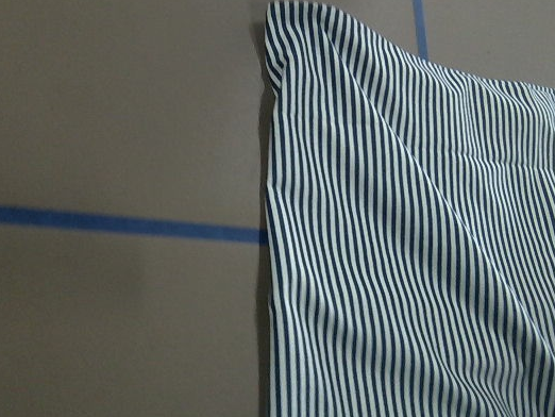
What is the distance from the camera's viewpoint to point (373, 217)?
33.0 centimetres

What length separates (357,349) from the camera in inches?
11.80

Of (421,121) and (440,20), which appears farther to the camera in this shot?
(440,20)

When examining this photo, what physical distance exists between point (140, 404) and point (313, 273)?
119mm

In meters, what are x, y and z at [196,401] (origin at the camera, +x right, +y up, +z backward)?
(-0.043, -0.102, -0.263)

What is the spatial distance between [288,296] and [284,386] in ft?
0.164

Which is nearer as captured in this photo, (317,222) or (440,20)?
(317,222)

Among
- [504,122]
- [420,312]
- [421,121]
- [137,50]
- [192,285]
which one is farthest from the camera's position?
[504,122]

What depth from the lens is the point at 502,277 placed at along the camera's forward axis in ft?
1.159

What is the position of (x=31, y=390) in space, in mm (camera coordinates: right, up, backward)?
(-117, -86, -236)

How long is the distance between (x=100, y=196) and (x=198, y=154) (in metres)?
0.062

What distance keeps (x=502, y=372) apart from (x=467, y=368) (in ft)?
0.099

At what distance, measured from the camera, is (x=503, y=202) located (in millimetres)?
385

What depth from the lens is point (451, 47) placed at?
411mm

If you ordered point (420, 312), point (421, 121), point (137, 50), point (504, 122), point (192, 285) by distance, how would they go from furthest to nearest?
1. point (504, 122)
2. point (421, 121)
3. point (420, 312)
4. point (137, 50)
5. point (192, 285)

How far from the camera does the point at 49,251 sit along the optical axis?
256 millimetres

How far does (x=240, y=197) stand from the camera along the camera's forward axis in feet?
0.997

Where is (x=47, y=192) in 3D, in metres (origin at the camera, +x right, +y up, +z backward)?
(-0.122, 0.009, -0.263)

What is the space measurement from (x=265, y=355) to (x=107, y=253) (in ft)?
0.341

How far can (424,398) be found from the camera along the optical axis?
1.018ft

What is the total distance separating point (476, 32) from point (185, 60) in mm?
266

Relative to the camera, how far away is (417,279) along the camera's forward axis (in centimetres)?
33.1
